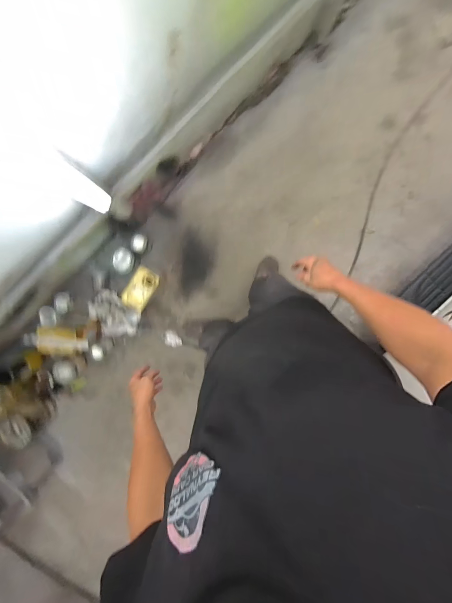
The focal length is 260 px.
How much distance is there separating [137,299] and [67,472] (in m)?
1.159

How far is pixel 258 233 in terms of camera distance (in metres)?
1.329

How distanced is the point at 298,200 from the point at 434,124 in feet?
2.361

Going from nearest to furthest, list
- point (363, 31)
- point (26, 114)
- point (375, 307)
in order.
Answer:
point (375, 307) → point (26, 114) → point (363, 31)

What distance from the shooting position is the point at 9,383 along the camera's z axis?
3.809ft

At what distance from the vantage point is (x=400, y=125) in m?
1.305

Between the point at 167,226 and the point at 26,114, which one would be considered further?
the point at 167,226

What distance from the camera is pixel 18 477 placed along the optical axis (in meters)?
1.286

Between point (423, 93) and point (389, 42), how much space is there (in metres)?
0.276

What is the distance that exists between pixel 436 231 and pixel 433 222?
53 mm

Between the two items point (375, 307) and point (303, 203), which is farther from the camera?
point (303, 203)

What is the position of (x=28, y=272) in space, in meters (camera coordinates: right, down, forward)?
(-0.695, -0.101, 0.927)

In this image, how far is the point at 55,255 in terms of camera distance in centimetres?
90.2

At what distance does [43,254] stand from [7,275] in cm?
12.5

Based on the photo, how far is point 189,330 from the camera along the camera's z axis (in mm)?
1343

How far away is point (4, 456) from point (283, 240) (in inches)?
65.26

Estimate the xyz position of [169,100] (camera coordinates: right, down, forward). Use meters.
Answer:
(-0.181, -0.638, 0.837)

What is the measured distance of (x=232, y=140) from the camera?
1.232m

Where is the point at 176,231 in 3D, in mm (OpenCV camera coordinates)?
(-239, -342, 1281)

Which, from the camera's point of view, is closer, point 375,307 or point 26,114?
point 375,307

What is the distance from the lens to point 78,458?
1.492 m

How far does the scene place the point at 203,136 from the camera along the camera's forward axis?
4.031 ft

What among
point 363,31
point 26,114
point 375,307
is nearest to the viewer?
point 375,307
